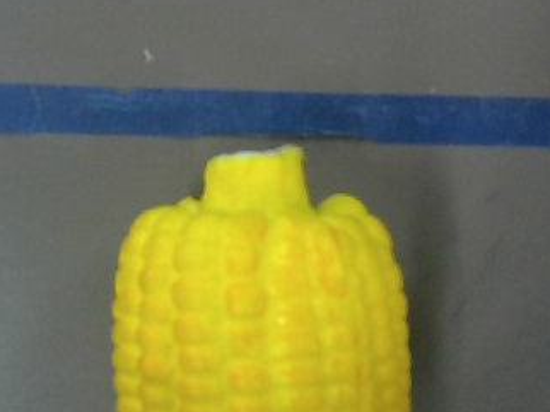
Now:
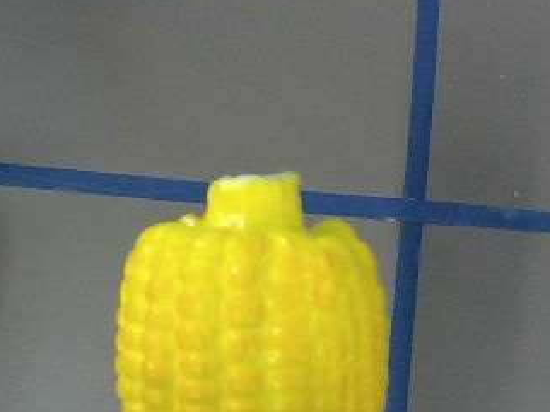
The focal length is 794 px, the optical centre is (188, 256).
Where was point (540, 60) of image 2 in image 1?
out of view
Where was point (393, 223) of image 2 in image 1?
out of view
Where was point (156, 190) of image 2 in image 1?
out of view
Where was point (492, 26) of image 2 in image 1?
out of view
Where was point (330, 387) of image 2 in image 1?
moved
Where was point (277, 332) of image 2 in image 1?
moved
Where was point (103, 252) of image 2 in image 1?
out of view
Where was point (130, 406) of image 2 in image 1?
moved
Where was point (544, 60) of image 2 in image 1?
out of view
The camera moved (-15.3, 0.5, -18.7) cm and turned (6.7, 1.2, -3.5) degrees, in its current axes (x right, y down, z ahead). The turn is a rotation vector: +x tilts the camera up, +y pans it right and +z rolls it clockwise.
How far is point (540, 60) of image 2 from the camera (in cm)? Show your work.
In image 1: out of view, so can't triangulate
Depth ≈ 35.3 cm
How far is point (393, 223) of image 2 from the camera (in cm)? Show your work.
In image 1: out of view, so can't triangulate
Depth ≈ 35.0 cm
